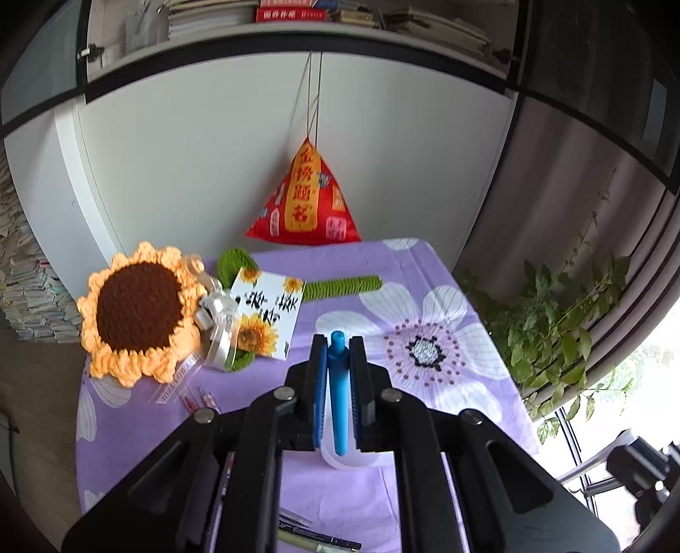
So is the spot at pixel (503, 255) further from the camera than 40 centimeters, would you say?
Yes
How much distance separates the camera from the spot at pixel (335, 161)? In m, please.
Approximately 0.524 meters.
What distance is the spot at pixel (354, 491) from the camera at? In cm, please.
Roughly 18.7 centimeters.
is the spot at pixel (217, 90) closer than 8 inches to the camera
No
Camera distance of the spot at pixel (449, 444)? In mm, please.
Roughly 61 millimeters.
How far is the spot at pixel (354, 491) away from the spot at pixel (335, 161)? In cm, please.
My estimate is 56.7 centimeters.
